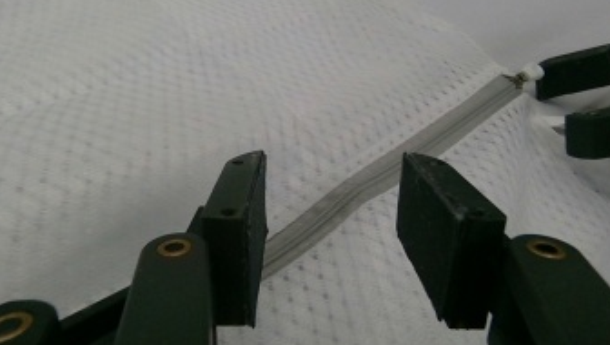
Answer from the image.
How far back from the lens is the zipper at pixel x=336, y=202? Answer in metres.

0.169

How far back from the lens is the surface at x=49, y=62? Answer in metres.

0.179

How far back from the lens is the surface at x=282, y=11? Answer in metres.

0.244

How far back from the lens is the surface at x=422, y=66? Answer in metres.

0.240

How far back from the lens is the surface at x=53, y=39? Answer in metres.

0.188

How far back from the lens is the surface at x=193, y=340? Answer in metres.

0.052

